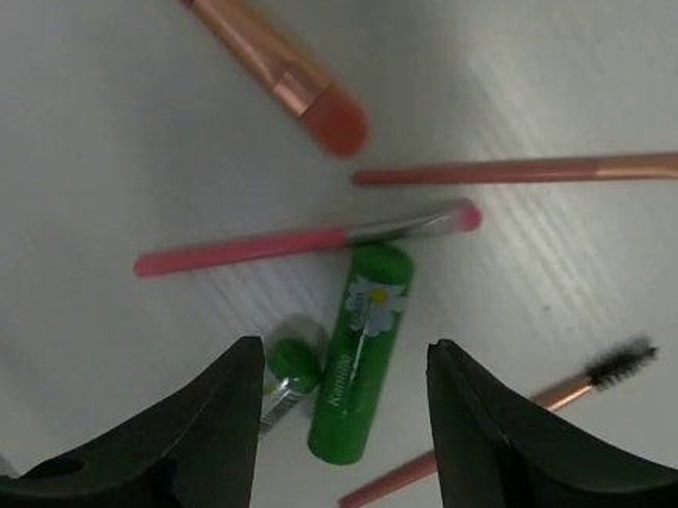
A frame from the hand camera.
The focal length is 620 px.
depth of the spot at pixel (148, 41)
16.8 centimetres
I want to know how far the spot at pixel (376, 250) is from the camera.
17.5 centimetres
In this image, is the spot at pixel (119, 387) over 40 centimetres away from the camera?
no
Depth of the spot at pixel (254, 318) from the viewer?
19.2 centimetres
Find the distance between the spot at pixel (401, 440) and the camera.
20.2 centimetres
